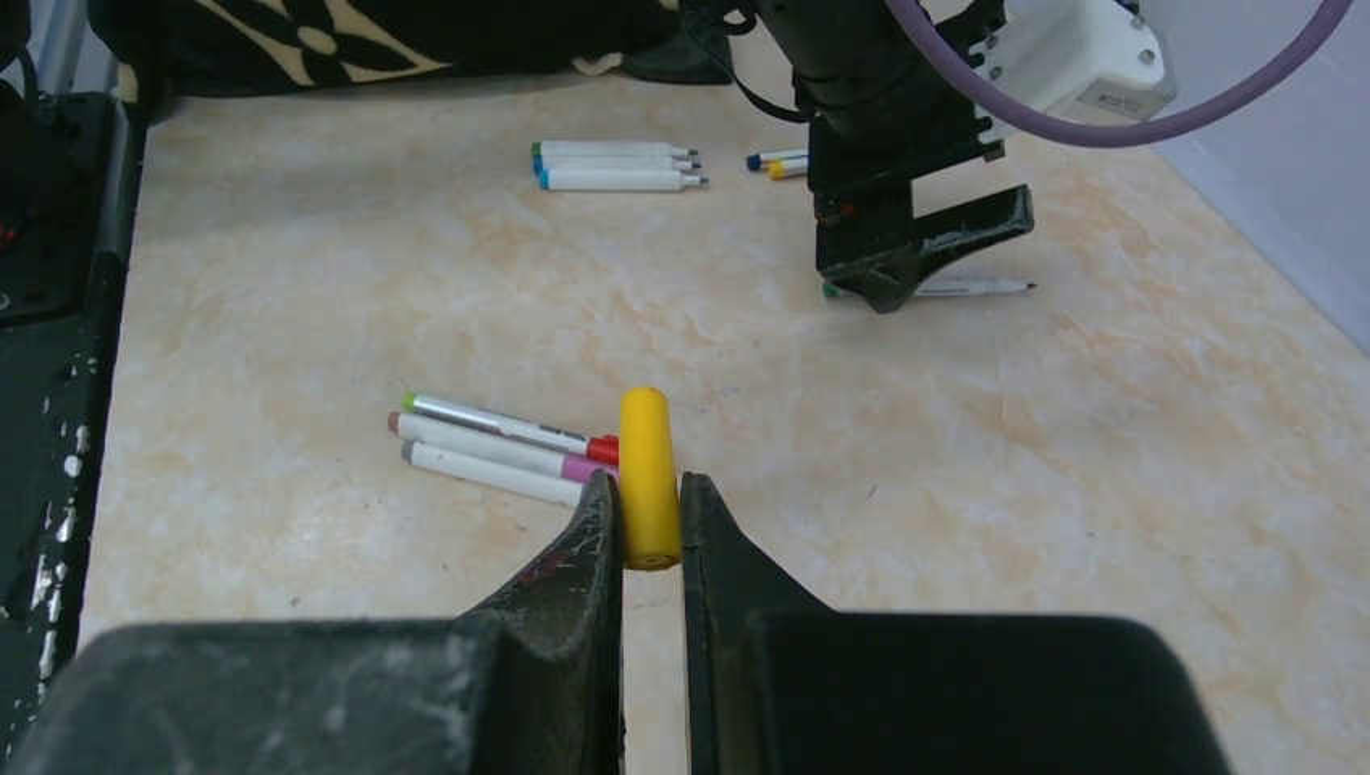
**Tell me how far into the scene the yellow cap seen at <648, 488> sits, measured from the camera.
(1) 6 cm (2) 13 cm**
2

**Before I do anything, I need to know how wide the yellow cap seen at <648, 488> is. Round it.**
1 cm

**The red cap seen at <601, 451> — depth?
(1) 8 cm (2) 13 cm (3) 21 cm (4) 35 cm**
4

